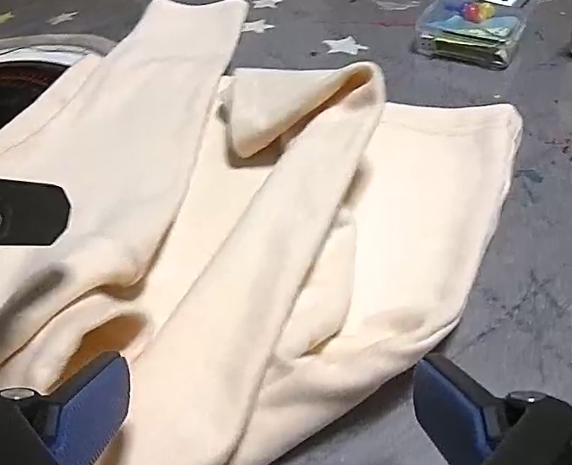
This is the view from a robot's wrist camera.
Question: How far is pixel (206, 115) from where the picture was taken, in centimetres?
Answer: 33.3 centimetres

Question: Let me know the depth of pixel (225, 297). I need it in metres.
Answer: 0.211 metres

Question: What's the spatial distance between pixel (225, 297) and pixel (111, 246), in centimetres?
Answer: 5.2 centimetres

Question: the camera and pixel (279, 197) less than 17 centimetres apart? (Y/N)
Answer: N

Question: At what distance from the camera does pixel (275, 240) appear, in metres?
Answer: 0.226 metres

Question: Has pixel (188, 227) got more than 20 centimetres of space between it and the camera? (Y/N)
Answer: Y

